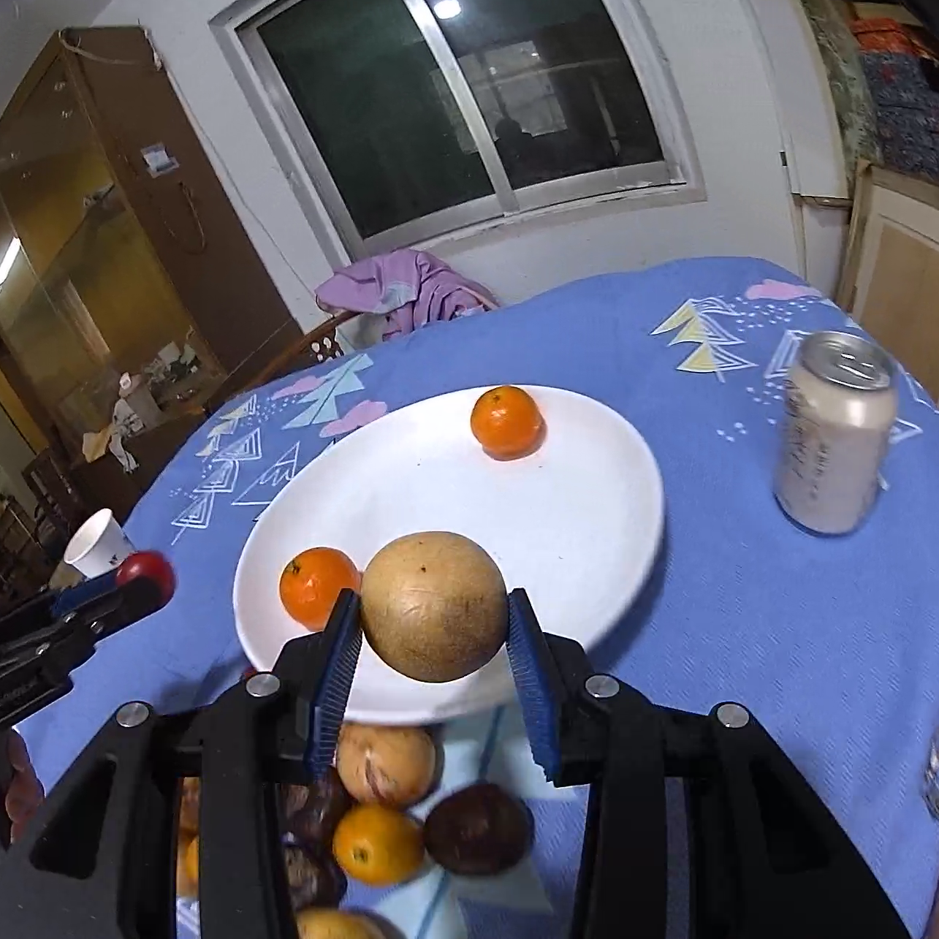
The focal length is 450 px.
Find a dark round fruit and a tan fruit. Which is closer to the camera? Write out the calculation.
Dark round fruit: at (478, 831), depth ≈ 13.3 cm
Tan fruit: at (433, 590), depth ≈ 11.1 cm
Comparison: 11.1 < 13.3
Closer: tan fruit
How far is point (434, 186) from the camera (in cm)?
121.0
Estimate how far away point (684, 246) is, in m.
1.012
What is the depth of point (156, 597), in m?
0.176
